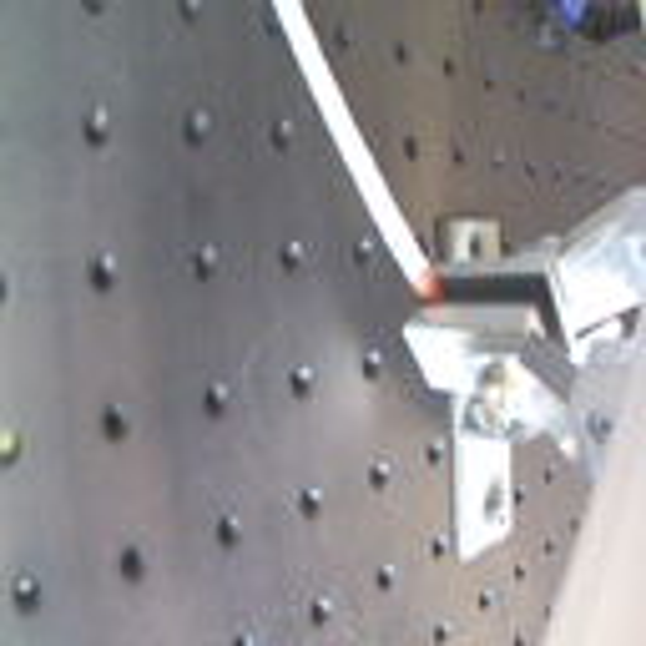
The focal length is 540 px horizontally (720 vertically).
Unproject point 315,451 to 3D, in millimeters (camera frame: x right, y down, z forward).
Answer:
(-1, 25, 142)

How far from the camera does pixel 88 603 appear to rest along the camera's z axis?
10.5 cm

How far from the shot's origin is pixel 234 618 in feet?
0.415

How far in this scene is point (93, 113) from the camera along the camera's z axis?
0.358 feet

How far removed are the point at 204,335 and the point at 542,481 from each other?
0.516 ft

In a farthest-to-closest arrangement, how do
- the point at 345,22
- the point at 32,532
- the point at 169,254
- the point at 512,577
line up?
the point at 512,577 → the point at 345,22 → the point at 169,254 → the point at 32,532

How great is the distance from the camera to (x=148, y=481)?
11.5 cm

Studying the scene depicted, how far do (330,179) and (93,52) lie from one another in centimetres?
6.9

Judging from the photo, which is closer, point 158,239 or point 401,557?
point 158,239

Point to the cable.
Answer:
(355, 153)

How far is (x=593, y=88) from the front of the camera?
10.13 inches

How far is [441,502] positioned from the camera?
0.565 ft

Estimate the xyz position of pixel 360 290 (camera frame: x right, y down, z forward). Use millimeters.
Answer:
(12, -8, 153)

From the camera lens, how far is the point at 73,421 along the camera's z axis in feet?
0.346

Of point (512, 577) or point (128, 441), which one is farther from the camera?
point (512, 577)

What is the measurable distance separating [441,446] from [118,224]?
0.114 m

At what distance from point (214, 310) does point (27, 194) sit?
0.048m

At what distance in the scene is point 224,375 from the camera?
5.01 inches
